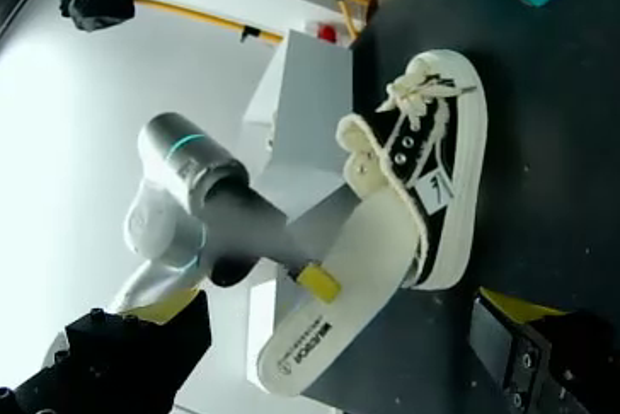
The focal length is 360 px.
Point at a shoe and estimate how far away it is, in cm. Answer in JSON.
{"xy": [418, 149], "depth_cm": 32.3}
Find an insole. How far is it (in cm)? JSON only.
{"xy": [372, 253], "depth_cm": 34.0}
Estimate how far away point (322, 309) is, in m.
0.328
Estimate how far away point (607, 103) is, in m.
0.219
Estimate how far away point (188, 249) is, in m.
0.453
